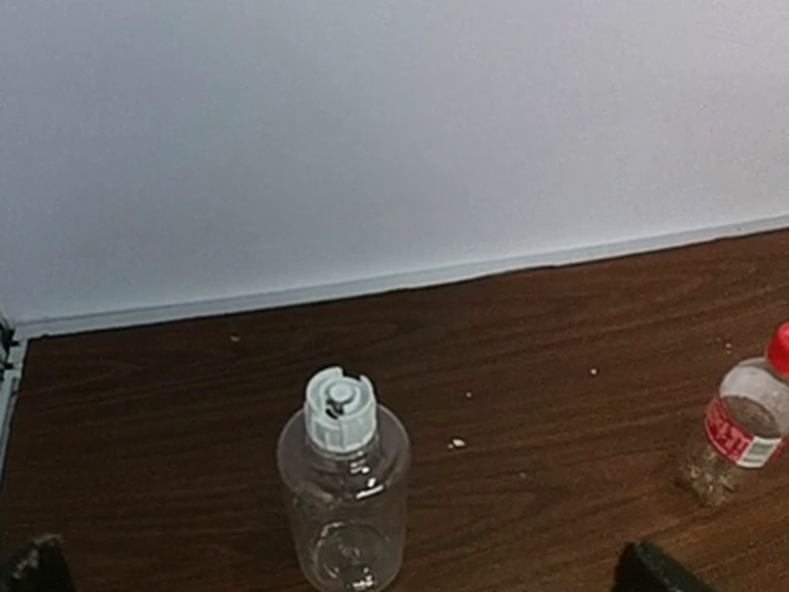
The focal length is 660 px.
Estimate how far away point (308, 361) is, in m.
0.540
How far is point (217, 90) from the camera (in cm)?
48.8
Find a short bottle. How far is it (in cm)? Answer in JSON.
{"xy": [345, 443], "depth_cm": 28.6}
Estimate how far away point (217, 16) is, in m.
0.452
